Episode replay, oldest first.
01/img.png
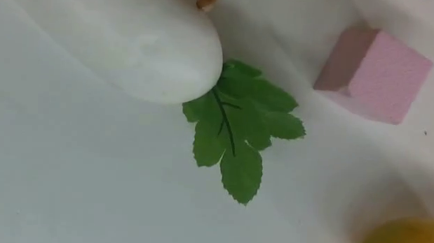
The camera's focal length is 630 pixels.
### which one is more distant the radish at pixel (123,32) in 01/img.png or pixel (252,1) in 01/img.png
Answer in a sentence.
Pixel (252,1) in 01/img.png, it's more distant.

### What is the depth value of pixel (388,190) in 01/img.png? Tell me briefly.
Somewhere near 369 millimetres.

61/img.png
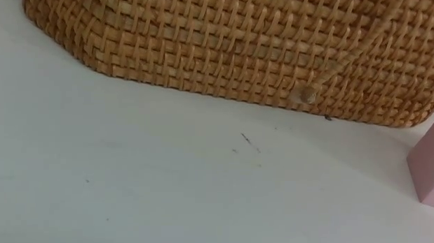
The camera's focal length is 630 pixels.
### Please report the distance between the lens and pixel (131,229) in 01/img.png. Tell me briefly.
Roughly 320 millimetres from the viewpoint.

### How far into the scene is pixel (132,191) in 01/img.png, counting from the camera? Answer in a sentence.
It's 319 millimetres away.

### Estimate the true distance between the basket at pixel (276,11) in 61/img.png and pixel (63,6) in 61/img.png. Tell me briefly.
~104 millimetres

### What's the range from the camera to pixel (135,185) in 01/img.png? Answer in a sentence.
It's roughly 319 millimetres from the lens.

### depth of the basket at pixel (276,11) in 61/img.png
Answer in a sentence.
That's 311 millimetres.

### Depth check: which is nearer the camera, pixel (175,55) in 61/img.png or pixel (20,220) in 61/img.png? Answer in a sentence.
That's pixel (20,220) in 61/img.png.

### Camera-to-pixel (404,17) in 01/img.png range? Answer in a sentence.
It's about 362 millimetres away.

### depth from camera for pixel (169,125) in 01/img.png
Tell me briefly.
Roughly 322 millimetres from the viewpoint.

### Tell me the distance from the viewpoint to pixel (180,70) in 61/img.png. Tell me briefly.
Somewhere near 327 millimetres.

